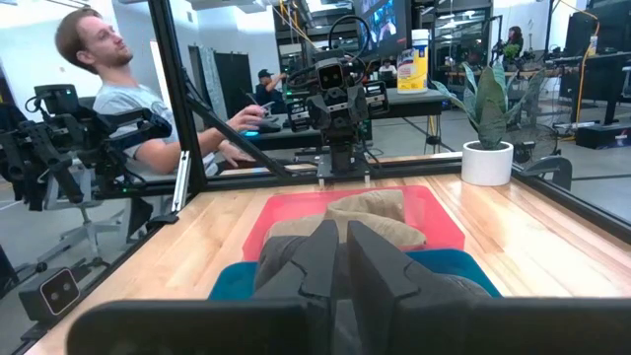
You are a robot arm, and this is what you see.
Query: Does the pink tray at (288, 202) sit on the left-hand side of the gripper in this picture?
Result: yes
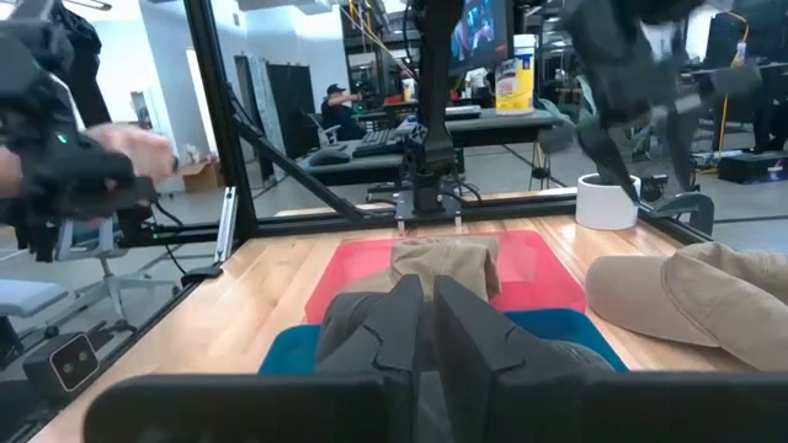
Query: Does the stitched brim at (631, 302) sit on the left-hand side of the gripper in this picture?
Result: no
